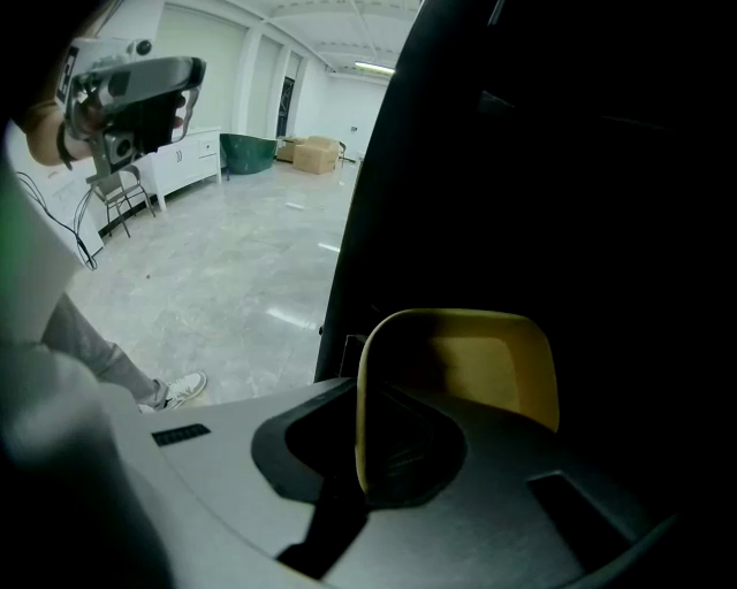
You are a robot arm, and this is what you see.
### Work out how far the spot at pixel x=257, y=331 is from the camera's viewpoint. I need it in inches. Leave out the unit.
31.7

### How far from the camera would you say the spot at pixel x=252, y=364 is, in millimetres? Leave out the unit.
691

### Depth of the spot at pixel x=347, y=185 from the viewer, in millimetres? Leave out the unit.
3036

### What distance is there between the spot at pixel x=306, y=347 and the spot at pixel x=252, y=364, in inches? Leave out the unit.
10.9

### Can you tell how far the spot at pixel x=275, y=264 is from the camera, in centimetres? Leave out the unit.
116.0

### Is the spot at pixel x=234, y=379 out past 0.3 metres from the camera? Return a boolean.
true

